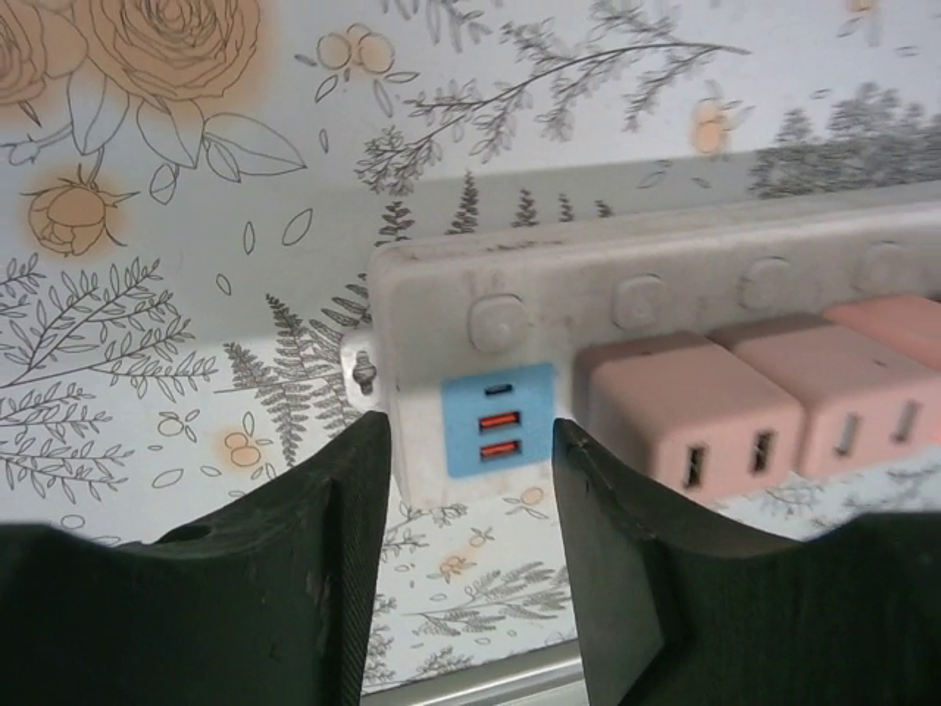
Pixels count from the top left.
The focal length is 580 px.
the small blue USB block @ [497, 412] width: 3.3 centimetres
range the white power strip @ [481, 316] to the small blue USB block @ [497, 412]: 3.1 centimetres
